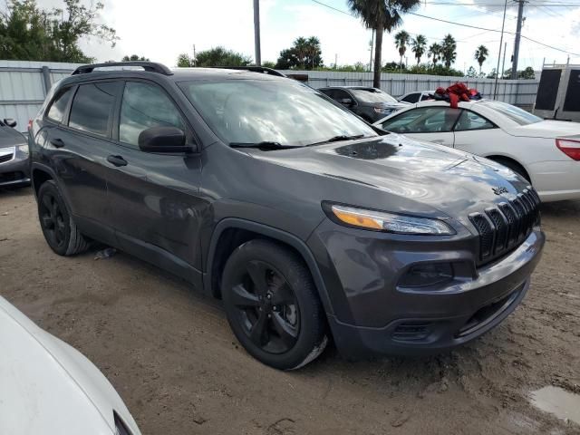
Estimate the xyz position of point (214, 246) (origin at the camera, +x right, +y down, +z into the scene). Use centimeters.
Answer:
(-46, 18, 291)

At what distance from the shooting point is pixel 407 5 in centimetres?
2375

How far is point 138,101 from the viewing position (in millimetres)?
3576

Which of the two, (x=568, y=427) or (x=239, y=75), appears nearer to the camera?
(x=568, y=427)

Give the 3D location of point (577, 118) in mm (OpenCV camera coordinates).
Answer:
(8228, -2838, 13688)

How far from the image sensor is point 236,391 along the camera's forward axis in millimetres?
2682

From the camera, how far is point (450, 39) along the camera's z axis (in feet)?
237

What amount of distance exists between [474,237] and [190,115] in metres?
1.88

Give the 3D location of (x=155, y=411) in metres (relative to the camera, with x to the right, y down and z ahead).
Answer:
(-0.71, 1.02, 2.52)

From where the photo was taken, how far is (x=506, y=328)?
3.29 m

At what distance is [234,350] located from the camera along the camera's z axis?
3074 mm

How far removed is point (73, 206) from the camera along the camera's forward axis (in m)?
4.25

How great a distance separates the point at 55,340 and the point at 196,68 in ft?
8.51

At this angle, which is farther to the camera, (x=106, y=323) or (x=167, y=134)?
(x=106, y=323)

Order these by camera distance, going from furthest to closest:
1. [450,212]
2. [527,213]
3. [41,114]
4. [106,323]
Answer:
[41,114]
[106,323]
[527,213]
[450,212]

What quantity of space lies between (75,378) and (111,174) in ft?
7.98

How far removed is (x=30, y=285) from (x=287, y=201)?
113 inches

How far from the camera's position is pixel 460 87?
270 inches

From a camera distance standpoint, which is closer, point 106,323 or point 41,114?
point 106,323

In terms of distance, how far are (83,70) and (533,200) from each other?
387 cm

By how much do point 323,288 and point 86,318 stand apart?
80.9 inches

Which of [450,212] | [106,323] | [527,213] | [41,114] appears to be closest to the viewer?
[450,212]

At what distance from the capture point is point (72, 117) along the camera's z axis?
167 inches
